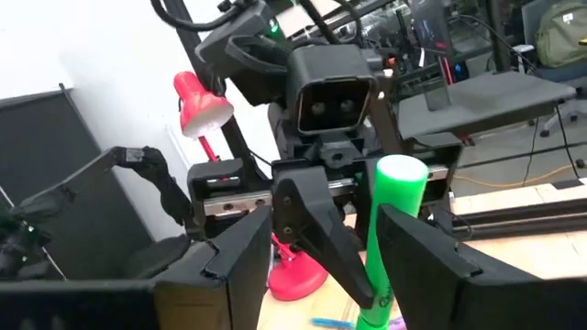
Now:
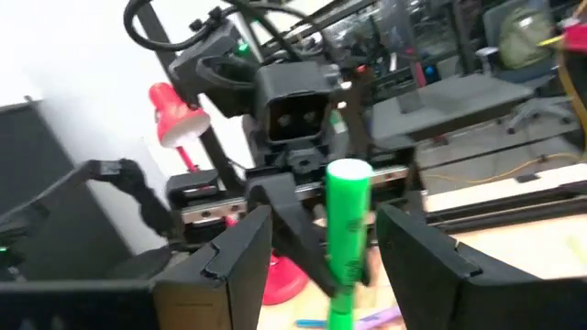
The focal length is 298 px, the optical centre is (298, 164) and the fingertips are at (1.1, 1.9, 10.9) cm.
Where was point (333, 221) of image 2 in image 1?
[373, 222]
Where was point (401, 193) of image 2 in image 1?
[441, 195]
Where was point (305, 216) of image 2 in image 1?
[338, 215]
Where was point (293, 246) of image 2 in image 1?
[321, 245]
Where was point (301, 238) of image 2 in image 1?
[332, 238]
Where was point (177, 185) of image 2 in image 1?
[199, 175]
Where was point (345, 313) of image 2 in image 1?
[378, 325]
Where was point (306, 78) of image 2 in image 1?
[346, 62]
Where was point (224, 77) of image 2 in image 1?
[256, 58]
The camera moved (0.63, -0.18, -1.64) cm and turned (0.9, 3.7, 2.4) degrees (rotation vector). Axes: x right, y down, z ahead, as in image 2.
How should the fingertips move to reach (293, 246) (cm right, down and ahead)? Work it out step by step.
Match in image 1: (321, 245)
Lens distortion: small, but there's too little parallax to triangulate reliably
Depth by eye ≈ 18.1 cm
Right of the camera = (x − centre x) × depth / focal length = (293 − 298) × 18.1 / 298 = -0.3 cm
Down from the camera = (y − centre y) × depth / focal length = (246 − 164) × 18.1 / 298 = 5.0 cm
Offset = (right, down, depth) − fingertips = (-0.3, 5.0, 18.1) − (1.1, 1.9, 10.9) = (-1.4, 3.1, 7.2) cm
Between the fingers? no
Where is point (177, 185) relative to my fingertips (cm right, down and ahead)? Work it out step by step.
Match in image 1: (199, 175)
Lens distortion: small
With the camera's turn undone = (199, 175) rotated by (-0.9, -3.7, -2.4) degrees = (178, 185)
Shift in x = 178 − 177 = 1 px, too small to triangulate
Depth by eye ≈ 18.9 cm
Right of the camera = (x − centre x) × depth / focal length = (177 − 298) × 18.9 / 298 = -7.7 cm
Down from the camera = (y − centre y) × depth / focal length = (185 − 164) × 18.9 / 298 = 1.3 cm
Offset = (right, down, depth) − fingertips = (-7.7, 1.3, 18.9) − (1.1, 1.9, 10.9) = (-8.8, -0.6, 8.0) cm
Between the fingers? no
